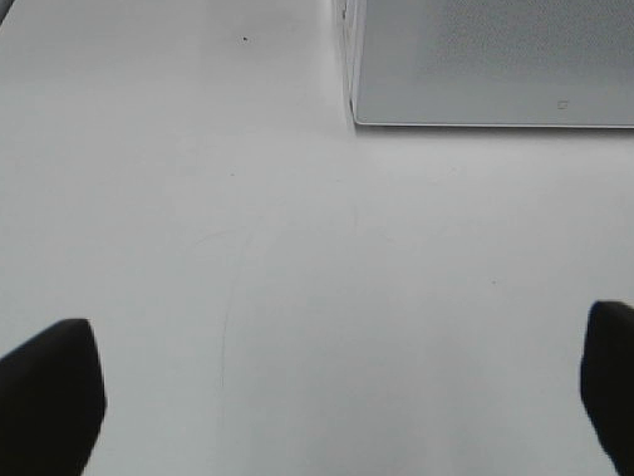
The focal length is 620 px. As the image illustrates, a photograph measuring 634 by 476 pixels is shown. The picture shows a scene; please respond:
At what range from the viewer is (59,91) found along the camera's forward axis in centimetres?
56.1

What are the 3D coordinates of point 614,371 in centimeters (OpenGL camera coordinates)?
(5.3, -2.4, -10.9)

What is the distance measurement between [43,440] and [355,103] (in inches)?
16.89

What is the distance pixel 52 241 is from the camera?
17.73 inches

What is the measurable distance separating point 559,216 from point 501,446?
0.195m

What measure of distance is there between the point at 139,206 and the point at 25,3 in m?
0.331

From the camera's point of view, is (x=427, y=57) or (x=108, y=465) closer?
(x=108, y=465)

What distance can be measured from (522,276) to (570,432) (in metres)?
0.112

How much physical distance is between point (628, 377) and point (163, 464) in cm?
29.8

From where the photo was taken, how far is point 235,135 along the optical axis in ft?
1.730

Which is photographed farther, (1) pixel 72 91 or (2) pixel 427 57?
(1) pixel 72 91

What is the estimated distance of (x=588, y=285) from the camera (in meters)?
0.430

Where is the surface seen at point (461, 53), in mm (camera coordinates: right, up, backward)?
(111, 141, -467)

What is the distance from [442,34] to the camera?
0.454 m

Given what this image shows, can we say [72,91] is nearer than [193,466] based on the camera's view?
No

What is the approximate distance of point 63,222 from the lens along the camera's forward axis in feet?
1.516

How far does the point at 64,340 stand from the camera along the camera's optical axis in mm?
109

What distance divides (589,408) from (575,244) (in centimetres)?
36.3

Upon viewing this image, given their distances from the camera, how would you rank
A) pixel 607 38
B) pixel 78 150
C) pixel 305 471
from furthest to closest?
pixel 78 150 > pixel 607 38 > pixel 305 471

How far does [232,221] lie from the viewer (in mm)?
464

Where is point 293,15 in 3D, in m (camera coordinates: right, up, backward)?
(-0.025, 0.235, -0.651)

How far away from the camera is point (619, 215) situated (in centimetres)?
47.3

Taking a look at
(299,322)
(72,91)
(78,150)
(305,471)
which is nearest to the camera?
(305,471)
